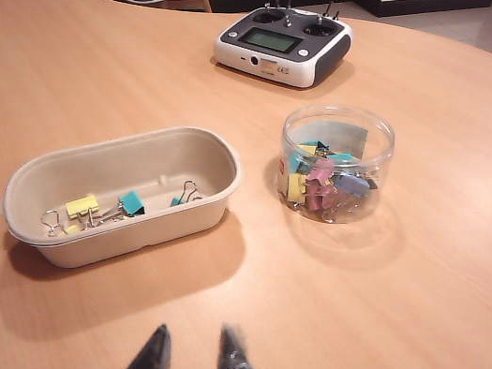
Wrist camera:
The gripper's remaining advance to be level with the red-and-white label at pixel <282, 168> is 27 centimeters.
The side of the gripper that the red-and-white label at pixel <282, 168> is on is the right.
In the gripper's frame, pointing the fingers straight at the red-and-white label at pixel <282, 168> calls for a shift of 5 centimeters right and 12 centimeters down.
